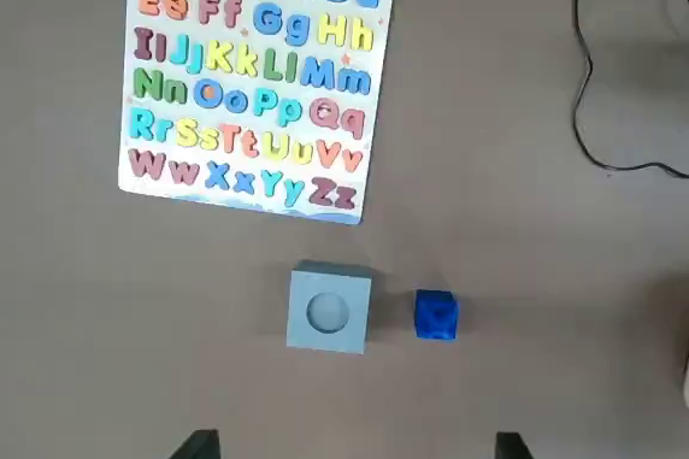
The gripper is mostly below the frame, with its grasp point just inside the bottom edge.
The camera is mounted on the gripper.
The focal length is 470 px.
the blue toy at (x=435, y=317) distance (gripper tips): 39.0 cm
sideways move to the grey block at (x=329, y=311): Left by 6.3 cm
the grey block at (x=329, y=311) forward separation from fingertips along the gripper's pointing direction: 38.4 cm
